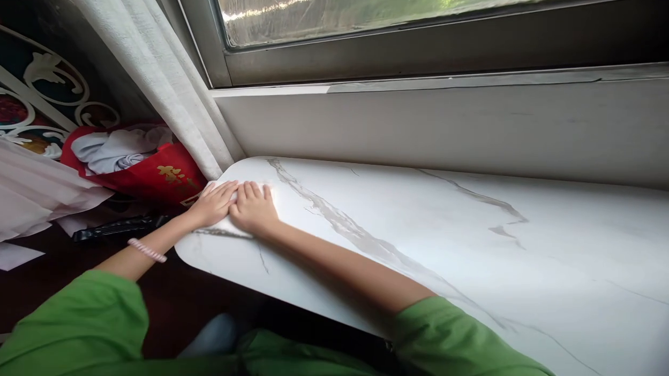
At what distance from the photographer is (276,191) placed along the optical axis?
0.371 m

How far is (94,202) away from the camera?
0.203 metres

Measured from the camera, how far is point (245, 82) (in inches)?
15.62

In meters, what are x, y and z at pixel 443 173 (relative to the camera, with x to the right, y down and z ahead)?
(0.209, -0.038, 0.503)

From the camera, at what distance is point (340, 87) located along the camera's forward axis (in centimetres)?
36.4

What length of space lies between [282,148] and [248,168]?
4.42 inches

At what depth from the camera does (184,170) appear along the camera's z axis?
31.3cm

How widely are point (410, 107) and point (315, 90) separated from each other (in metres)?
0.166

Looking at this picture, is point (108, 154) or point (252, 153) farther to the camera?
point (252, 153)

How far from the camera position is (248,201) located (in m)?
0.287

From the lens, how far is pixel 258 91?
1.149ft

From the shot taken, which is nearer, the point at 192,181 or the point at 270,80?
the point at 192,181

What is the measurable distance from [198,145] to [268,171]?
186mm

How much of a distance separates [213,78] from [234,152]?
262 mm

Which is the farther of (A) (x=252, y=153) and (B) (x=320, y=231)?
(A) (x=252, y=153)

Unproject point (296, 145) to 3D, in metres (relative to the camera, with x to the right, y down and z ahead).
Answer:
(-0.088, -0.140, 0.436)

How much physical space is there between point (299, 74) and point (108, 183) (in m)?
0.535

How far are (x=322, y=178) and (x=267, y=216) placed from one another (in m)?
0.196

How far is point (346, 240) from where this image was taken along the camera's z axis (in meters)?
0.319

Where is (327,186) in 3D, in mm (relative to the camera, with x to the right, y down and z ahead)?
(-15, -3, 409)

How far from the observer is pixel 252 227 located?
10.17 inches
